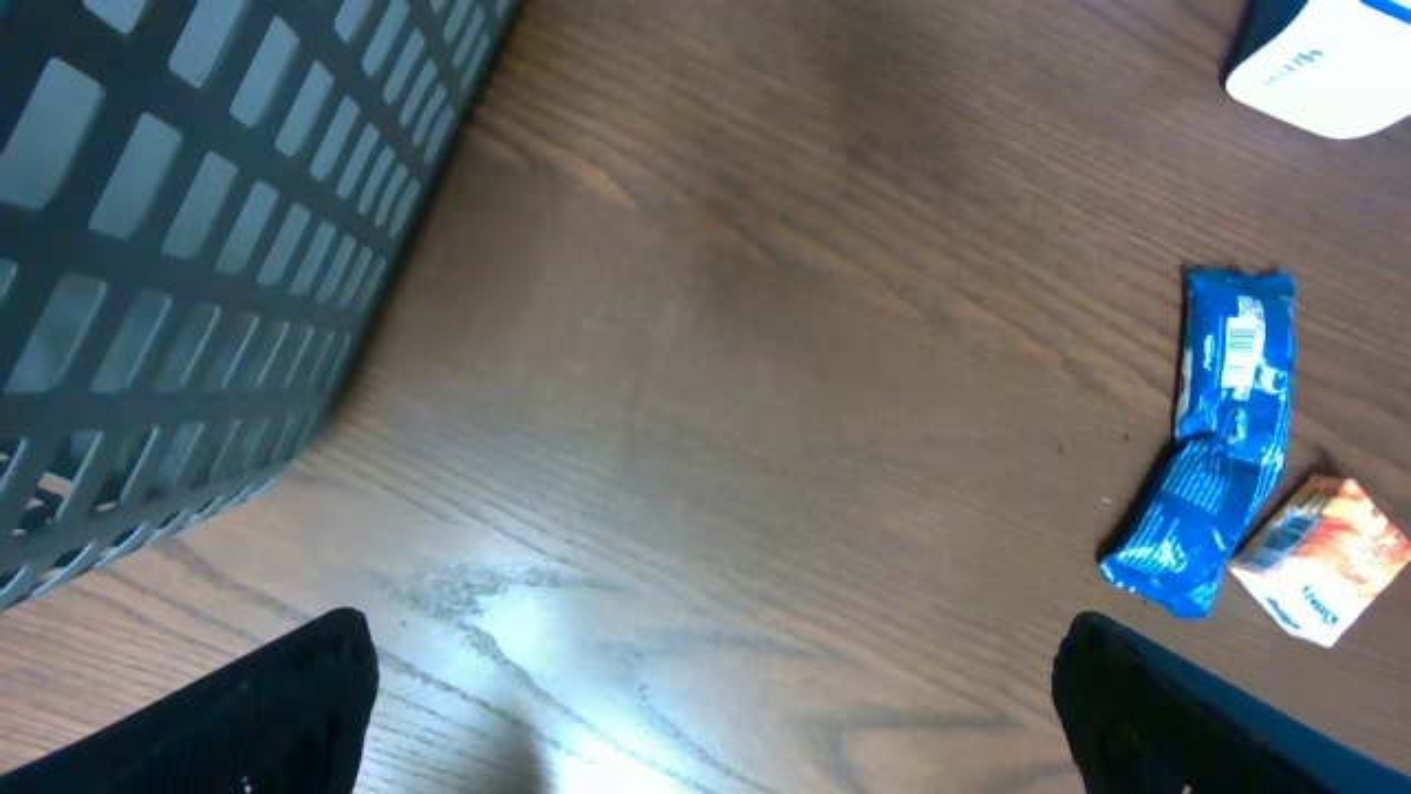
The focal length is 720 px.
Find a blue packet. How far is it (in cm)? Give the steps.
Location: (1222, 470)
Opposite edges: (1165, 605), (1263, 275)
Size in pixels = √((1263 − 1165)² + (605 − 275)²) = 344 px
True size ≈ 18.8 cm
Distance from the camera = focal length × true size / size in pixels = 720 × 18.8 / 344 = 39.3 cm
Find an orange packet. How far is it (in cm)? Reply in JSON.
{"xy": [1326, 554], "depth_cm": 36.5}
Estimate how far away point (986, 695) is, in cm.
38.0
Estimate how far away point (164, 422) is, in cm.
19.5
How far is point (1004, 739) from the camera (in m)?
0.380
